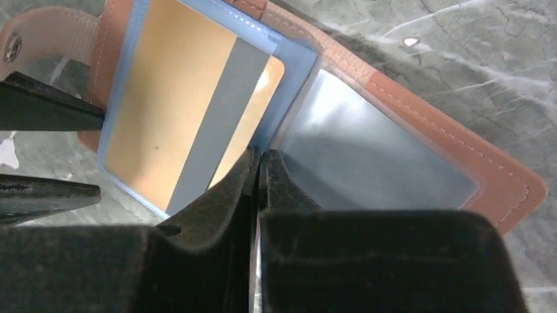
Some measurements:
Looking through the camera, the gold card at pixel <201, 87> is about 0.145 meters away.
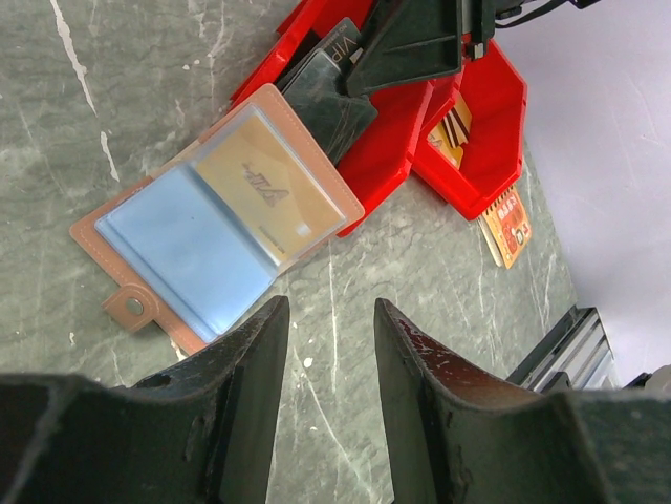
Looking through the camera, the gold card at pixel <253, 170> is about 0.258 meters away.
